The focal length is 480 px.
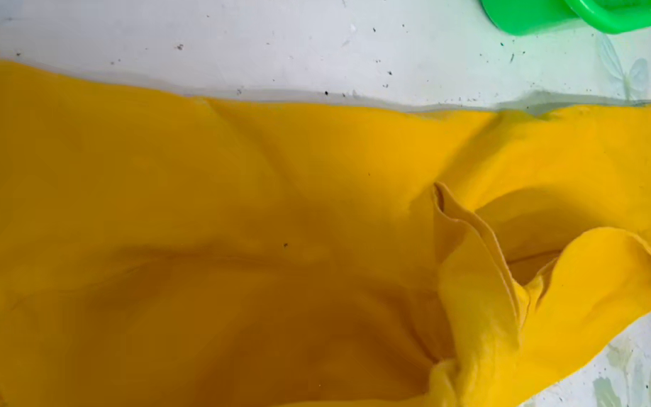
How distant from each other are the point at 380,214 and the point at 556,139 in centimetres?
17.0

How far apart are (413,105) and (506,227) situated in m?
0.11

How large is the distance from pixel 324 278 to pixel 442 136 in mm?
121

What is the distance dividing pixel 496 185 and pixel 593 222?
0.13 m

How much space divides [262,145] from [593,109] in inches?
11.82

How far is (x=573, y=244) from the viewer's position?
0.29m

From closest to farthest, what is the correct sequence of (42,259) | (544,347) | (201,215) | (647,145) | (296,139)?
(42,259)
(201,215)
(296,139)
(544,347)
(647,145)

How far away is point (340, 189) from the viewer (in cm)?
28.0

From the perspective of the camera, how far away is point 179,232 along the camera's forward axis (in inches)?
9.36

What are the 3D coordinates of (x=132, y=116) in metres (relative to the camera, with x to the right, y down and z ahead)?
(-0.079, -0.036, 0.234)

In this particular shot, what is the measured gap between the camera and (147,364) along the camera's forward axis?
0.23 meters

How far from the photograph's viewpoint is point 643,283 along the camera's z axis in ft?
1.15

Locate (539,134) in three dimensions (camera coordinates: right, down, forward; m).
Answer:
(0.163, -0.050, 0.337)

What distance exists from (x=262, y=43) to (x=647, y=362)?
417mm

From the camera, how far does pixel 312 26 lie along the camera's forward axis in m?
0.30

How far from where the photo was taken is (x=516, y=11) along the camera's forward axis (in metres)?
0.34

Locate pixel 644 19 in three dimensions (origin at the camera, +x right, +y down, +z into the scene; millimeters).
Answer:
(238, -131, 308)

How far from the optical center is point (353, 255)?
277 millimetres

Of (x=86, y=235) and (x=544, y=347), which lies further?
(x=544, y=347)

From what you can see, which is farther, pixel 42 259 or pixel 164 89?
pixel 164 89

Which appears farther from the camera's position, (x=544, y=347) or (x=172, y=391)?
(x=544, y=347)

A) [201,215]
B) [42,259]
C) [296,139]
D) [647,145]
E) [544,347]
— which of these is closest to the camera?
[42,259]

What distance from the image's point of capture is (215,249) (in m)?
0.25
